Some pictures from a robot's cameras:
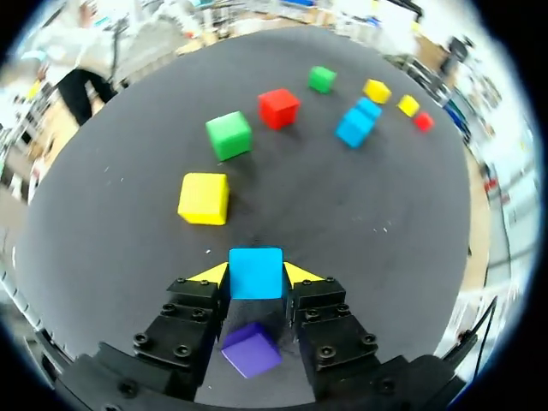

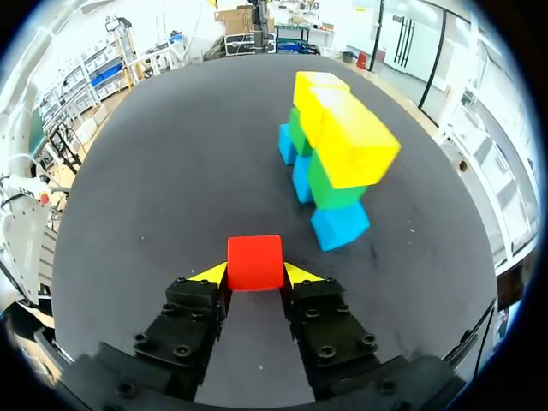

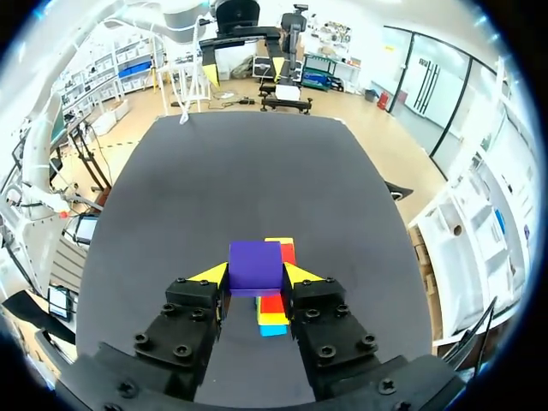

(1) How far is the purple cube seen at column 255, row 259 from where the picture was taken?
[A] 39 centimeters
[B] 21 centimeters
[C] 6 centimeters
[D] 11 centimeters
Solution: D
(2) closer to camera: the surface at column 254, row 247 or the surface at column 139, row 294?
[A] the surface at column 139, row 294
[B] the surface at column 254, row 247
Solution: B
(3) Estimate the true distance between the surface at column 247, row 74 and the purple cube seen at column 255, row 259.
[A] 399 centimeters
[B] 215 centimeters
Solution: A
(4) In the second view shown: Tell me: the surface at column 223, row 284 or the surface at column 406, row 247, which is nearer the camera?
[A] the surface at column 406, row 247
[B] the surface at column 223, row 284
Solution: B
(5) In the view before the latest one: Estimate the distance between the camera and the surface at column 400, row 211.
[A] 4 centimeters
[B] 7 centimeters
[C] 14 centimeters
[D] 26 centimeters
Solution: C
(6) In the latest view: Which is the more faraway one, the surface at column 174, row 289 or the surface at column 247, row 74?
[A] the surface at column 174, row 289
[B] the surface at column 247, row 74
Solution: B
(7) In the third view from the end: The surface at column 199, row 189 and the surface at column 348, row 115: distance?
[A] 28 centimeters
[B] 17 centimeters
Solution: B
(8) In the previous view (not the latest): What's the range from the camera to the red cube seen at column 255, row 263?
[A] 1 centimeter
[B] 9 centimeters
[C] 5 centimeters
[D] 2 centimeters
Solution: B
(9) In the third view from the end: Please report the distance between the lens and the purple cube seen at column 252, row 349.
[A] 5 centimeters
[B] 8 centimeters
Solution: B
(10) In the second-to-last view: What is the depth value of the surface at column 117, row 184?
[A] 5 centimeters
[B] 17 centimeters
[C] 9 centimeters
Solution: B
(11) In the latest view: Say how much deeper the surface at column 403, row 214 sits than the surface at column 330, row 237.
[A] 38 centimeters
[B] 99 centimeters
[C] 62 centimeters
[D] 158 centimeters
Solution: B
